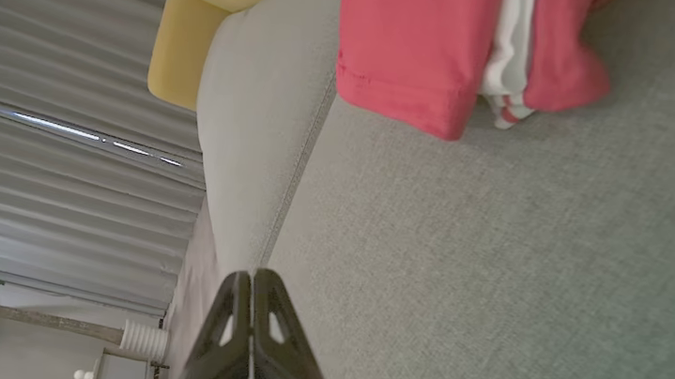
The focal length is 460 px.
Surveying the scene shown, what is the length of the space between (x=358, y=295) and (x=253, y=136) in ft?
1.659

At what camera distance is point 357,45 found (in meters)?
0.267

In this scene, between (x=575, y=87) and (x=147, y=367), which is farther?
(x=147, y=367)

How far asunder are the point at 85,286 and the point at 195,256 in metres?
1.323

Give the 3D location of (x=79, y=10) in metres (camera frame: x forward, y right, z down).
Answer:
(3.117, -1.798, -1.271)

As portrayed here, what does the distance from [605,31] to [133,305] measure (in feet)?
14.157

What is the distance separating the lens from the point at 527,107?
0.587ft

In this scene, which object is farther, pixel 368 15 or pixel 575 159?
pixel 368 15

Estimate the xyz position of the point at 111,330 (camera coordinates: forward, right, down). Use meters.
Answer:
(3.226, -1.727, 1.077)

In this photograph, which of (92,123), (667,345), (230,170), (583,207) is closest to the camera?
(667,345)

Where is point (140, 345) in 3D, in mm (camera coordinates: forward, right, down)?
(3109, -1435, 1143)

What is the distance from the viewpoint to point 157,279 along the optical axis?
3.869 meters

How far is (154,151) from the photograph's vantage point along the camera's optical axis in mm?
3546

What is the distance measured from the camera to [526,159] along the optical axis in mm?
188

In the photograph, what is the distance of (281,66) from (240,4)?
139.5 cm

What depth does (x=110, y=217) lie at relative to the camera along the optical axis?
360.3 cm

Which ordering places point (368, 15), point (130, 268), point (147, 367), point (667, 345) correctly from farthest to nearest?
point (130, 268) → point (147, 367) → point (368, 15) → point (667, 345)

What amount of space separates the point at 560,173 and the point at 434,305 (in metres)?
0.069

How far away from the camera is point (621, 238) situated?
0.148 metres

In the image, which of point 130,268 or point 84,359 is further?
point 130,268

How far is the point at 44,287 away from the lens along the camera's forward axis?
3.596 meters

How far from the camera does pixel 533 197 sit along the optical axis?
179 millimetres

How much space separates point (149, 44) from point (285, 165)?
125.24 inches
